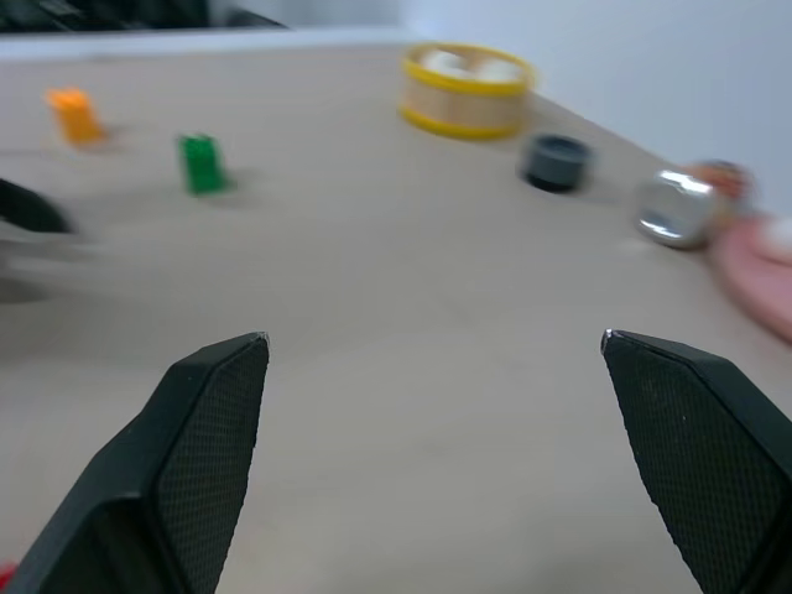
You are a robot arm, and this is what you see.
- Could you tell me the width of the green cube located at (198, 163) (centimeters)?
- 3.4 cm
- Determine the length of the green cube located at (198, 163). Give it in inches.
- 1.9 in
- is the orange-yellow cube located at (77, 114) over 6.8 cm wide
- no
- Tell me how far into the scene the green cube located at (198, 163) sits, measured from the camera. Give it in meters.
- 0.403 m
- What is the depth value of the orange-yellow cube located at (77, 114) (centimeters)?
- 45.0 cm
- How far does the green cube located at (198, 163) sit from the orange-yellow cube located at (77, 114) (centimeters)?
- 15.3 cm
